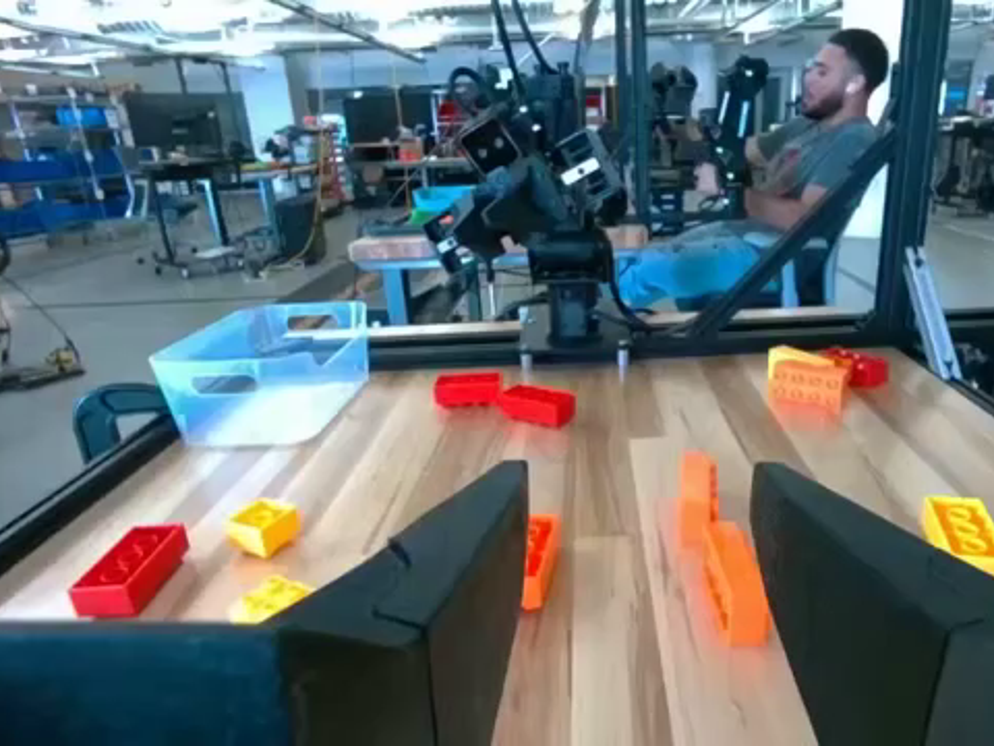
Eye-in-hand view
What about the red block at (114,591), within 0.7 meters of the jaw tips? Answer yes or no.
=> yes
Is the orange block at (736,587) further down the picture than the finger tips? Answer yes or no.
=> Yes.
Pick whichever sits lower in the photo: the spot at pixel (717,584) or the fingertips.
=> The spot at pixel (717,584).
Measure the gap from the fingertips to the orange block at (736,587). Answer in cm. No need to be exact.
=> Approximately 25 centimeters.
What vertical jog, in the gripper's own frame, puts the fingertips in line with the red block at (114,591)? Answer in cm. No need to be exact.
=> Down 18 centimeters.
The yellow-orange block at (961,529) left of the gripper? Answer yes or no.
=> no
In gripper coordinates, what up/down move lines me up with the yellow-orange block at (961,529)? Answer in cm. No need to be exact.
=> Down 16 centimeters.
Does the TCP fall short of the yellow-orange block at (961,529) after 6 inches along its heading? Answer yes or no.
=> yes
